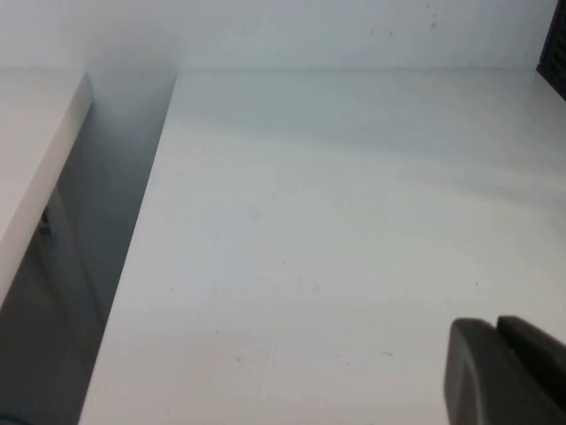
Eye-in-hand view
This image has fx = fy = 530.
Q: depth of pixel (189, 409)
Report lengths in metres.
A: 0.261 metres.
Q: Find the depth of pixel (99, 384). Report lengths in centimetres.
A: 26.9 centimetres.
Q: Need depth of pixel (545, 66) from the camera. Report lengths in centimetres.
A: 57.6 centimetres.
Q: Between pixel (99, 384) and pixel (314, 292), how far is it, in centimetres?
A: 13.0 centimetres.
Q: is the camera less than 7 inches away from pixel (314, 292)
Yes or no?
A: No.
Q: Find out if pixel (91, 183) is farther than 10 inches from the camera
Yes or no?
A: Yes.
